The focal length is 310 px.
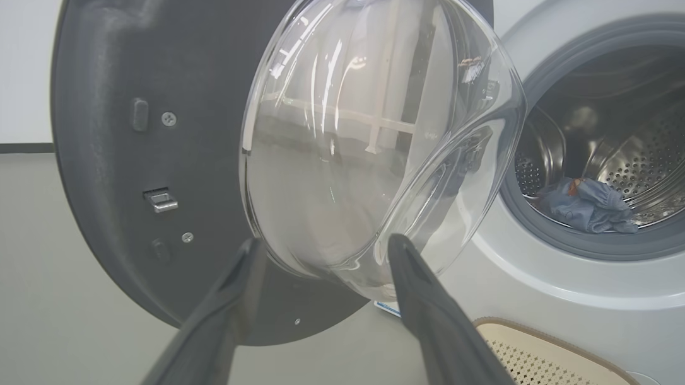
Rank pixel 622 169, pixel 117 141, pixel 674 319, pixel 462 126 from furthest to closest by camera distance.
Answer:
pixel 622 169
pixel 674 319
pixel 462 126
pixel 117 141

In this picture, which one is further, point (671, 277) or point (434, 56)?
point (671, 277)

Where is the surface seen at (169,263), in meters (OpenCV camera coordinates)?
(-0.095, 0.039, 0.164)

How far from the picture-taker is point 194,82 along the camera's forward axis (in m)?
0.14

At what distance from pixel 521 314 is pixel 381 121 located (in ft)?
1.68

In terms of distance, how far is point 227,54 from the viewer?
0.15 m

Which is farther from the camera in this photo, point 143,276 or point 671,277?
point 671,277

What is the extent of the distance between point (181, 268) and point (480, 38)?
24.6cm

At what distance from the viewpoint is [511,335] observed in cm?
53.5

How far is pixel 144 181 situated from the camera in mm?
142

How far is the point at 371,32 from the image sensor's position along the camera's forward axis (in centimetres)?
18.2

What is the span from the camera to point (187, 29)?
135 mm

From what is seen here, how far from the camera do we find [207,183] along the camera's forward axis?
0.546ft

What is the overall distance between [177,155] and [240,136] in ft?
0.12

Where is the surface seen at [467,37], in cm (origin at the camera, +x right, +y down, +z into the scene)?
(8.5, -10.6, 20.7)

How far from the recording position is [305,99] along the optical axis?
17.8cm

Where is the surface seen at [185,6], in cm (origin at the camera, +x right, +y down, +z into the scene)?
(-7.0, -8.3, 13.1)

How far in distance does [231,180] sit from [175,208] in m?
0.03

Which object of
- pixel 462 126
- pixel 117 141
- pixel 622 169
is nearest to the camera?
pixel 117 141

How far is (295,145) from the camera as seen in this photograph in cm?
18.1

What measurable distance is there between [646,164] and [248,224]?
0.81m

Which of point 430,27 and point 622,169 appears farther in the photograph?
point 622,169

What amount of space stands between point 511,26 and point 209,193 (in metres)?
0.42
